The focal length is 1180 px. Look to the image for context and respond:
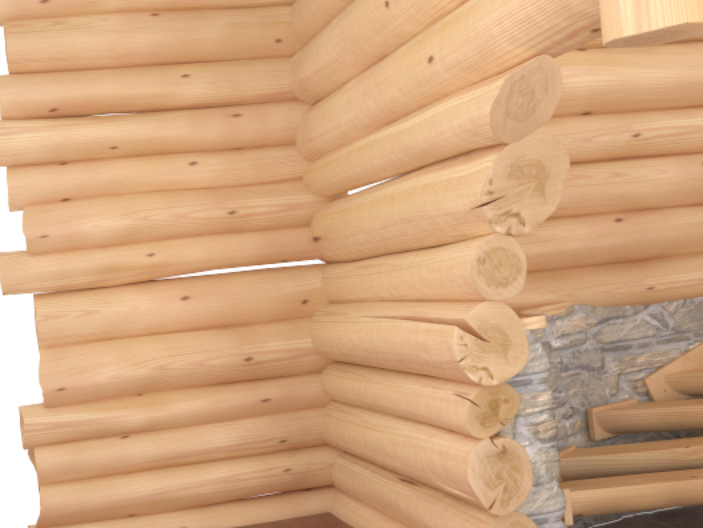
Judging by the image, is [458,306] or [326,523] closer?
[458,306]

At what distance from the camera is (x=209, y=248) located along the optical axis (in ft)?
30.2

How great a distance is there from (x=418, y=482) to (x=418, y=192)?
200cm

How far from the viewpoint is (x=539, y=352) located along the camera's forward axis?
21.7 ft

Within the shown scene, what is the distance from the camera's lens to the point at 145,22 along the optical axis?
902cm

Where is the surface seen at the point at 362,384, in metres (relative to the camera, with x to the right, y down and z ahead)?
(0.08, 0.85, 8.30)

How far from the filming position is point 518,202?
6.22 m

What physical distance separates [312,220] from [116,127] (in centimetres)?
169

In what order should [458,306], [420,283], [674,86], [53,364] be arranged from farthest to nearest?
1. [53,364]
2. [674,86]
3. [420,283]
4. [458,306]

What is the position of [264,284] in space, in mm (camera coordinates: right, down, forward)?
(-692, 164, 9325)

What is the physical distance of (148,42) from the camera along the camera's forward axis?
900cm

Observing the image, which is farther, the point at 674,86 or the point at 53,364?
the point at 53,364

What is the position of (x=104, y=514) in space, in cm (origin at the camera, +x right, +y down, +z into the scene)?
(-188, 190, 888)

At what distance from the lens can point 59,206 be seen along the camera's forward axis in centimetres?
888

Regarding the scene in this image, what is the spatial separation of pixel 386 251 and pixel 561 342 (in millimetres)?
1307

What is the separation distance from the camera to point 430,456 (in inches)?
274

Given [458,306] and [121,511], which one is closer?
[458,306]

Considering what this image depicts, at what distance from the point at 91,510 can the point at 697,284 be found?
15.4 feet

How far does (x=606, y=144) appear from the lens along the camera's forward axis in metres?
8.06

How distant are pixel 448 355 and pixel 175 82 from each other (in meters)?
3.71

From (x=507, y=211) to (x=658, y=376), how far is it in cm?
258

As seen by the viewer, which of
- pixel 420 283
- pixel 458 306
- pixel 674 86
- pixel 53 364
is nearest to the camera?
pixel 458 306
